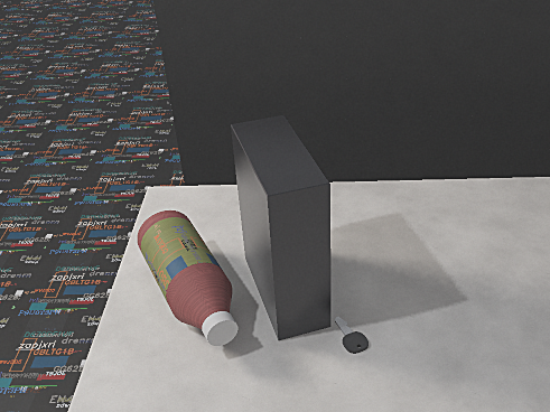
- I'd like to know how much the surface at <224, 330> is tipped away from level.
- approx. 90 deg
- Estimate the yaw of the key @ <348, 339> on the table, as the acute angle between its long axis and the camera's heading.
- approx. 21 deg
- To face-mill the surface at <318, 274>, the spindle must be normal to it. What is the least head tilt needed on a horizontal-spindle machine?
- approx. 0 deg
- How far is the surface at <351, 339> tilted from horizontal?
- approx. 1 deg
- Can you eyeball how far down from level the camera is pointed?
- approx. 35 deg
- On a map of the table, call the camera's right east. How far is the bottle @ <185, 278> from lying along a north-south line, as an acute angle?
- approx. 24 deg
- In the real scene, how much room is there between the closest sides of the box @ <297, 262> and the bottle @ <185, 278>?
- approx. 2.9 cm
